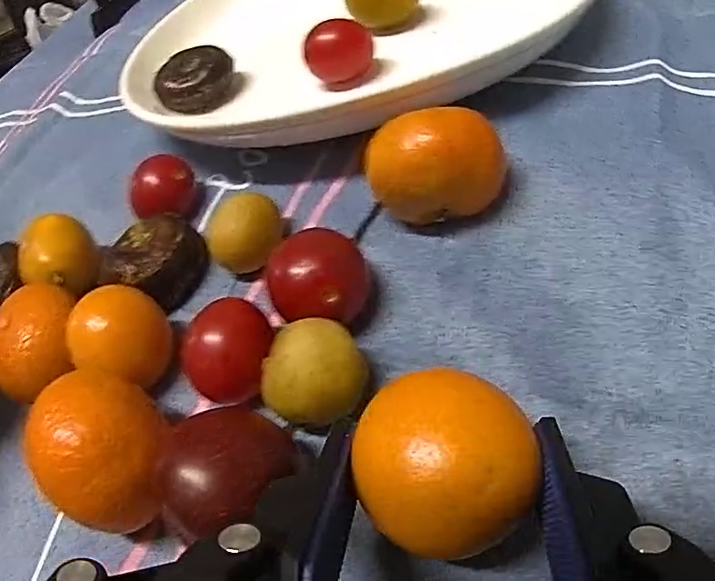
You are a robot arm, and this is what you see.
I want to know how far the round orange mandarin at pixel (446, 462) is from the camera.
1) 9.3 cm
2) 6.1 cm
1

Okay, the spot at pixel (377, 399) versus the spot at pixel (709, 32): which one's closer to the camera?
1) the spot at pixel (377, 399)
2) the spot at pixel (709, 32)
1

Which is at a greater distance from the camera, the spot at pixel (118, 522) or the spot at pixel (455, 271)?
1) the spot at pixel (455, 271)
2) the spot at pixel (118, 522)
1

